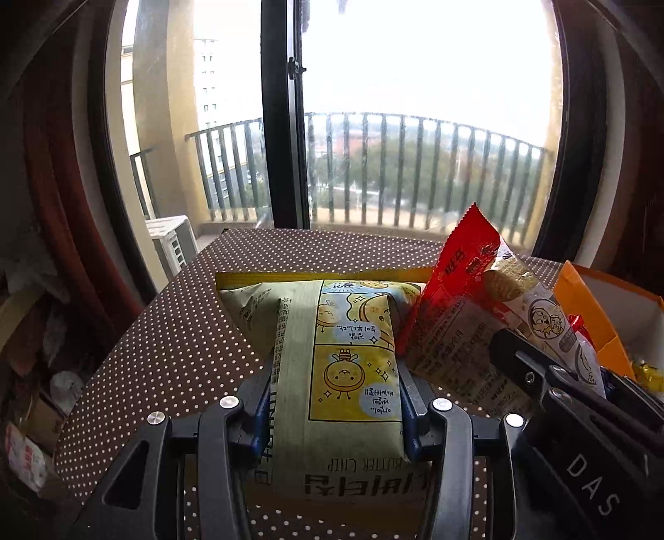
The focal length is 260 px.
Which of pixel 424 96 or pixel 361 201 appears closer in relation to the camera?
pixel 424 96

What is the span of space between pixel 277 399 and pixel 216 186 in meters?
2.432

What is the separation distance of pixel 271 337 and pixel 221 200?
2407mm

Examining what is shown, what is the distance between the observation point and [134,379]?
8.43 inches

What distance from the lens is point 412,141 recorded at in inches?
20.84

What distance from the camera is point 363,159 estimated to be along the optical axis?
0.583 meters

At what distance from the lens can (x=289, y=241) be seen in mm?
448

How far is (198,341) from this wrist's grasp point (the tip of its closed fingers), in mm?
212

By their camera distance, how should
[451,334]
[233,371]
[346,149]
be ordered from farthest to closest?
1. [346,149]
2. [233,371]
3. [451,334]

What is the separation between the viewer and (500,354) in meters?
0.089

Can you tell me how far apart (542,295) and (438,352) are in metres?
0.057

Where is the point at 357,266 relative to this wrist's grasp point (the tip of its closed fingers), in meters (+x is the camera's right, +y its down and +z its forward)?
(0.031, -0.064, 0.251)

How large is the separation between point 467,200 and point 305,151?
0.437 meters

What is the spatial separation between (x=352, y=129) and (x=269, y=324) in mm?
590

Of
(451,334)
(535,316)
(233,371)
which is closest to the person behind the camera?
(535,316)

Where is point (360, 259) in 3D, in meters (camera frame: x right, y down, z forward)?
(0.038, -0.041, 0.395)

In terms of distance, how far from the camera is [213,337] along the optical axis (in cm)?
27.0

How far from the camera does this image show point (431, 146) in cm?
52.7

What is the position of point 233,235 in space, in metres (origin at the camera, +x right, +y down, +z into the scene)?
(-0.208, -0.103, 0.483)

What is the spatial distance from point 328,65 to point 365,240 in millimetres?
442

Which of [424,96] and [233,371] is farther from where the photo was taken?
[424,96]

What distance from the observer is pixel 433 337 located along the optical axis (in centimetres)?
11.3

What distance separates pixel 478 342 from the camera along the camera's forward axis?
100 mm

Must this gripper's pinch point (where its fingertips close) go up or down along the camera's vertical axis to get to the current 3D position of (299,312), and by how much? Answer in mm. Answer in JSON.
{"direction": "up", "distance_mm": 26}

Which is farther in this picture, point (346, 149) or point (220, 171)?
point (220, 171)

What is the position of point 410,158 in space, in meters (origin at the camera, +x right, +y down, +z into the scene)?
(0.183, -0.312, 0.558)

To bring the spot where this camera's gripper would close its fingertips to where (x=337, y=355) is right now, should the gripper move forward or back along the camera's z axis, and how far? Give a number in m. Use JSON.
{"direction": "back", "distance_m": 0.053}
